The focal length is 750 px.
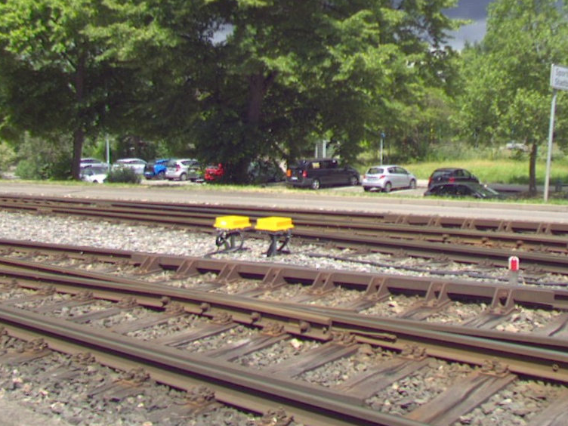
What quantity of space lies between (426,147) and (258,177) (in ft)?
110

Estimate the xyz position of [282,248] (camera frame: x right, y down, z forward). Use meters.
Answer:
(-0.02, 0.41, 9.47)

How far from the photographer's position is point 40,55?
105ft

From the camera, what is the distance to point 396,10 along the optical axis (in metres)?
23.1

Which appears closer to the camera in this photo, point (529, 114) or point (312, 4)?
point (312, 4)

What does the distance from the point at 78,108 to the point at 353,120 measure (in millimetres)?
12659

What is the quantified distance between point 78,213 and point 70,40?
15176 mm

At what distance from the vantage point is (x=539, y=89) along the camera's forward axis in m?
36.2

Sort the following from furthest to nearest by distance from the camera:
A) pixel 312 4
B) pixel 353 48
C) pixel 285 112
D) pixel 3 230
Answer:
pixel 285 112 > pixel 312 4 > pixel 353 48 > pixel 3 230

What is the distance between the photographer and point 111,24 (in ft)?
80.0

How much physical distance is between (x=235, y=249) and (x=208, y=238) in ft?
6.36

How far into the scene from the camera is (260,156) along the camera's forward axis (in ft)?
83.4

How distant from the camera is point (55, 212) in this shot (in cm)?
1578

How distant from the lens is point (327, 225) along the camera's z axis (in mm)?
11857

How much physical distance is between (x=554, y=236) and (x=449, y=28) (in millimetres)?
17462

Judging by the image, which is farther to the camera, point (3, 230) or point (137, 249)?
point (3, 230)

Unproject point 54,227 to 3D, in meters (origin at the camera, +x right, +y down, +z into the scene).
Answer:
(-4.17, 0.24, 13.80)

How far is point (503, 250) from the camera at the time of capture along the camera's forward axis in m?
8.45

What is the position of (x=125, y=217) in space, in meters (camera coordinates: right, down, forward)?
(-2.90, 0.07, 13.89)

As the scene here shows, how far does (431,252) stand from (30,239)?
639 centimetres

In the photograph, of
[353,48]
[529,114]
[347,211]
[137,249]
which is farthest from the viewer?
[529,114]

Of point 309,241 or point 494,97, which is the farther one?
point 494,97

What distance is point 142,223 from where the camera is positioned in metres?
13.6
